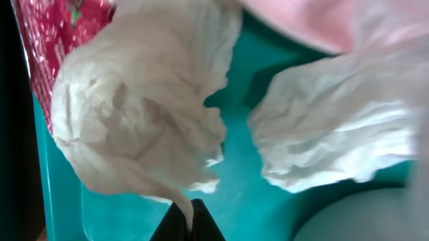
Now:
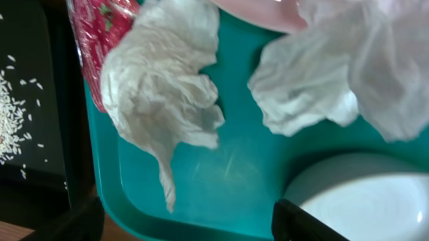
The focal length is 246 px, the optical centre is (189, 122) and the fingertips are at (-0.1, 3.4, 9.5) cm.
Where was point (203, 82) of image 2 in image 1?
[210, 117]
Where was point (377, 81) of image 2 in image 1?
out of view
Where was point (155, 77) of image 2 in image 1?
[147, 101]
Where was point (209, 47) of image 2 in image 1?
[221, 62]
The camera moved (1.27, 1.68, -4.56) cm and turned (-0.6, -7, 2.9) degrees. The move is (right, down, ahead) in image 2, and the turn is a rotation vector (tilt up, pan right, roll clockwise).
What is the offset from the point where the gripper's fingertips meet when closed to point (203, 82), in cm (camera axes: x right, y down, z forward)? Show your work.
In image 1: (210, 117)
Lens distortion: small
With the camera's turn undone = (210, 117) rotated by (0.6, 7, -2.9) degrees = (240, 112)
Disparity in x = 240 - 203 = 37 px
Pixels from centre = 240 - 189 = 51 px
Depth = (focal length * move right - pixels from centre * move ahead) / disparity = (246 * 1.27 - 51 * (-4.56)) / 37 = (312.42 - (-232.56)) / 37 = 544.98 / 37 = 14.7 cm
Right of the camera = (x - centre x) * depth / focal length = (203 - 189) * 14.7 / 246 = 0.8 cm
Down from the camera = (y - centre y) * depth / focal length = (82 - 122) * 14.7 / 246 = -2.4 cm
From the fingertips = (right, down, depth) - fingertips = (0.8, -2.4, 14.7) - (-0.1, 3.4, 9.5) = (0.9, -5.8, 5.2) cm
Between the fingers? no
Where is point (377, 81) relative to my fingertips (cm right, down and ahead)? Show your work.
In image 1: out of view, so can't triangulate
Estimated depth: about 11.1 cm
Right of the camera = (x - centre x) * depth / focal length = (377 - 189) * 11.1 / 246 = 8.5 cm
Down from the camera = (y - centre y) * depth / focal length = (81 - 122) * 11.1 / 246 = -1.8 cm
From the fingertips = (right, down, depth) - fingertips = (8.5, -1.8, 11.1) - (-0.1, 3.4, 9.5) = (8.6, -5.2, 1.6) cm
Between the fingers? no
